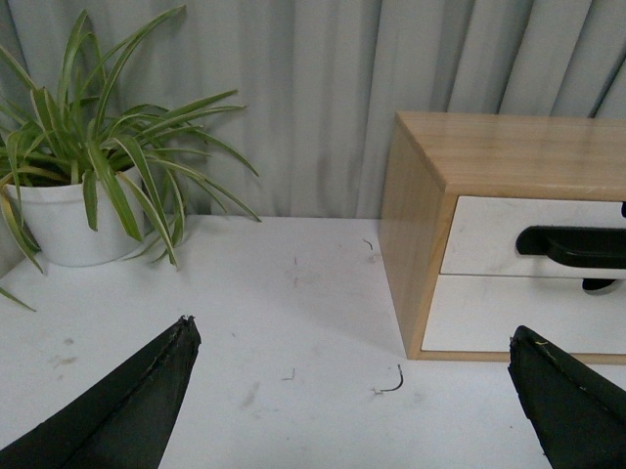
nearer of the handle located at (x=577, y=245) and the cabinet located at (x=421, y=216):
handle
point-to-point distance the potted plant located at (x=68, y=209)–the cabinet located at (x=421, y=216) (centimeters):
41.3
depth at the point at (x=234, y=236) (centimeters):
64.0
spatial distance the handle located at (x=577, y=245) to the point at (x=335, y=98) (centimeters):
36.9
